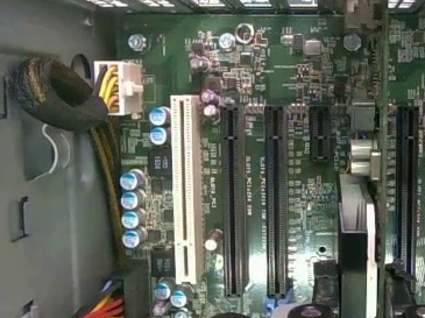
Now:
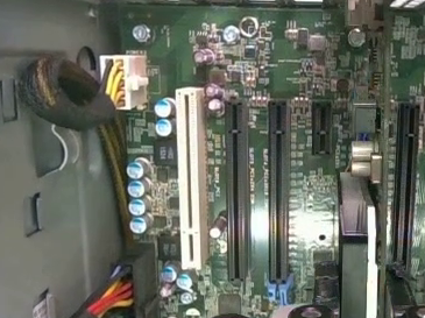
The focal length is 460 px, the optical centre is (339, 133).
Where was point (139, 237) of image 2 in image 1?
[131, 252]
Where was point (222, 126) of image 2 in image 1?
[218, 134]
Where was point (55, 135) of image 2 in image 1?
[45, 137]
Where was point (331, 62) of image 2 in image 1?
[327, 67]
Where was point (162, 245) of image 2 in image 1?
[155, 260]
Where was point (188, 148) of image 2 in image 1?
[182, 155]
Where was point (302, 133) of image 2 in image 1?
[299, 140]
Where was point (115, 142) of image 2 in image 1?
[109, 152]
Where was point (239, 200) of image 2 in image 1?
[235, 210]
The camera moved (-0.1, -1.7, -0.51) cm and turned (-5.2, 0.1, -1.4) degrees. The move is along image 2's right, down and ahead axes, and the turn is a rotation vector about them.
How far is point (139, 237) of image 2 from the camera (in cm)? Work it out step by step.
In image 1: (131, 252)
Lens distortion: small
Corrected for the turn = (131, 252) rotated by (5.2, -0.1, 1.4) degrees = (132, 203)
Shift in y = 203 − 237 = -34 px
Pixels from centre = 203 − 133 = 70 px
Depth = (focal length × move down − pixels from centre × move ahead) / shift = (460 × (-1.7) − 70 × (-0.51)) / (-34) = (-782 − (-35.7)) / (-34) = -746.3 / (-34) = 21.9 cm
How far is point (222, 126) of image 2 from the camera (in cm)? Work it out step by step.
In image 1: (218, 134)
Lens distortion: small
Corrected for the turn = (218, 134) rotated by (5.2, -0.1, 1.4) degrees = (217, 89)
Shift in y = 89 − 126 = -37 px
Pixels from centre = 89 − 133 = -44 px
Depth = (focal length × move down − pixels from centre × move ahead) / shift = (460 × (-1.7) − (-44) × (-0.51)) / (-37) = (-782 − 22.44) / (-37) = -804.44 / (-37) = 21.7 cm
